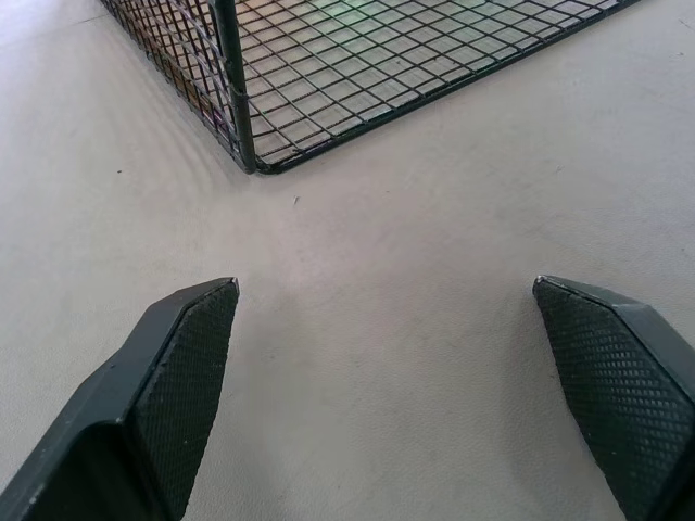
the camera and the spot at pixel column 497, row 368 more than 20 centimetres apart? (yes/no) No
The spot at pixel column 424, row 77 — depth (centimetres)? 16.1 centimetres
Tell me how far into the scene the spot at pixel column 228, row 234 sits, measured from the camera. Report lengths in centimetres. 12.7 centimetres
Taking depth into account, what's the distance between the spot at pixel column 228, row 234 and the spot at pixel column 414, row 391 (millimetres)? 69 millimetres
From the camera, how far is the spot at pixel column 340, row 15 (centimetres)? 19.6 centimetres
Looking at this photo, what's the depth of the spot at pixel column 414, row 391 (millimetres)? 96 millimetres
